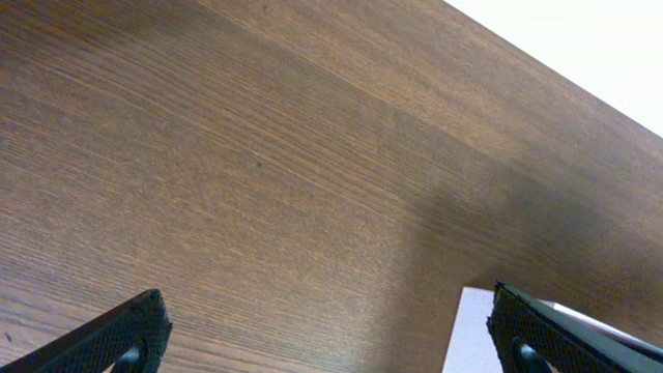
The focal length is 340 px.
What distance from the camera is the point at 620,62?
0.369 m

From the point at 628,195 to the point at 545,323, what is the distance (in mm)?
471

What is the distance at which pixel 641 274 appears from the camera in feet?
1.303

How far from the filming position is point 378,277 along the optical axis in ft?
0.972

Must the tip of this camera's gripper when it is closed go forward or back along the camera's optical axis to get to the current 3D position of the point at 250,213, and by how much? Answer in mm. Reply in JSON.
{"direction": "forward", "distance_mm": 177}

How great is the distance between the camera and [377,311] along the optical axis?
29.0cm

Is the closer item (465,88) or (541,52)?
(465,88)

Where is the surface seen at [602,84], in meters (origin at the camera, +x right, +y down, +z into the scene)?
(0.327, -0.125, 0.403)

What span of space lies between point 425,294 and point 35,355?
29.1cm

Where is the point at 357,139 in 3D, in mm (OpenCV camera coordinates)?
(23, -44, 314)

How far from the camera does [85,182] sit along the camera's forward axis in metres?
0.241

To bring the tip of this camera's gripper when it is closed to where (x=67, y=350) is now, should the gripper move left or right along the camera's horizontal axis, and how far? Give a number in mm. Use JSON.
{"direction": "left", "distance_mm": 48}

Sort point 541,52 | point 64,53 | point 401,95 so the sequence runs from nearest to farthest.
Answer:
point 64,53, point 401,95, point 541,52

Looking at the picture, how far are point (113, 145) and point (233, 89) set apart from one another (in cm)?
10.2

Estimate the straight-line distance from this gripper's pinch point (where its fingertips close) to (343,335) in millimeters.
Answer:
203

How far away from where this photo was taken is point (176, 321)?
0.243m

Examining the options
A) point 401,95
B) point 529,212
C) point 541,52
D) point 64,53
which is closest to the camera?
point 64,53

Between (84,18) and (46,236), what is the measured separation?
16.9 centimetres

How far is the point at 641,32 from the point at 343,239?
1.180ft

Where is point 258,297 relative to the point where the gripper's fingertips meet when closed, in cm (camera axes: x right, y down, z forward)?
(-5.7, 5.3, 16.8)

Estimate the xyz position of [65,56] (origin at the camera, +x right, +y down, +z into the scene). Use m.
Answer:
(-0.202, -0.099, 0.251)

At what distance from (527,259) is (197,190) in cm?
33.0

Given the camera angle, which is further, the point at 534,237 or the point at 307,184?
the point at 534,237

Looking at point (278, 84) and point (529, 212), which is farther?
point (529, 212)

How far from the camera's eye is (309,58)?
0.313m

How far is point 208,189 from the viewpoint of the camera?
0.873 feet

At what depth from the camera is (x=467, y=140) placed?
0.353 metres
